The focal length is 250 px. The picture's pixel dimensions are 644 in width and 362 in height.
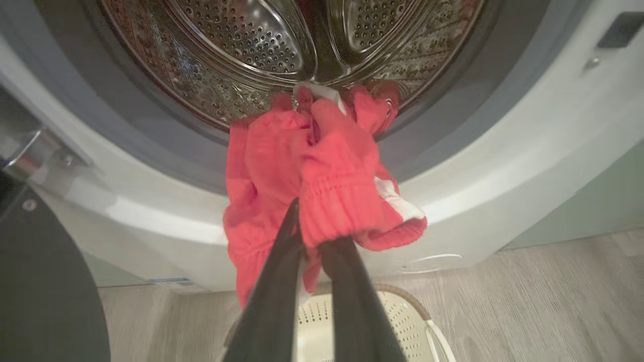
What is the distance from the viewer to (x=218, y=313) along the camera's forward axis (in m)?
0.48

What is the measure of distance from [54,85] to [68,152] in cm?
6.1

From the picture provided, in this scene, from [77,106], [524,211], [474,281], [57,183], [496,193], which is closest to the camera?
[77,106]

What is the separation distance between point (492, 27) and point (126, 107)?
0.27 m

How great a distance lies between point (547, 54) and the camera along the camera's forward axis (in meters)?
0.16

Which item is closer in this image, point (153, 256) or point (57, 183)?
point (57, 183)

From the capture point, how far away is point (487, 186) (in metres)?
0.26

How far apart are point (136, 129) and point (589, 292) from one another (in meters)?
0.84

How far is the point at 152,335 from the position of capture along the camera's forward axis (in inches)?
17.89

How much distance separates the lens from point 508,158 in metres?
0.24

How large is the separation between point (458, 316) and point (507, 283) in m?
0.14

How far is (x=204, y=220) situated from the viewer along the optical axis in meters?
0.26

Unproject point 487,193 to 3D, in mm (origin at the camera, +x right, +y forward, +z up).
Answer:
(178, 264, -3)

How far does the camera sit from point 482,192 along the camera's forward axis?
0.27 meters

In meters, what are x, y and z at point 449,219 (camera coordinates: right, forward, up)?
(0.151, 0.292, -0.035)

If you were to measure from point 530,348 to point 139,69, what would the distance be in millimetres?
715

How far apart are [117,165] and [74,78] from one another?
76 millimetres

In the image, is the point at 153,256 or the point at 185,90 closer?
the point at 185,90

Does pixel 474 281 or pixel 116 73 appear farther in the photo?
pixel 474 281

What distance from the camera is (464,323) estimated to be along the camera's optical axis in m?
0.47

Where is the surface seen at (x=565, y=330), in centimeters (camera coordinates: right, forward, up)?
(48.5, 46.3, -28.1)

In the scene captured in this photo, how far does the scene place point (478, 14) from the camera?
0.628 ft

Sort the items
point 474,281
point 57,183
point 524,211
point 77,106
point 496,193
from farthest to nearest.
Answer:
point 474,281
point 524,211
point 496,193
point 57,183
point 77,106
